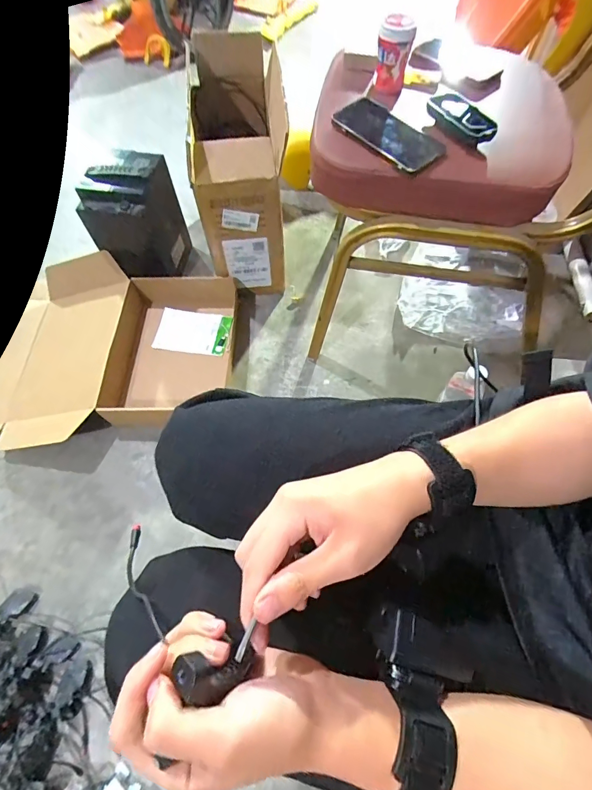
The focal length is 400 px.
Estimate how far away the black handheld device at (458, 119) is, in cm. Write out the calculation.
Endpoints: (430, 97), (489, 142)
Actual span ≈ 10.6 cm
Apparent span = √((489 − 430)² + (142 − 97)²) = 74 px
Depth = focal length × actual span / apparent span = 400 × 10.6 / 74 = 57.3 cm
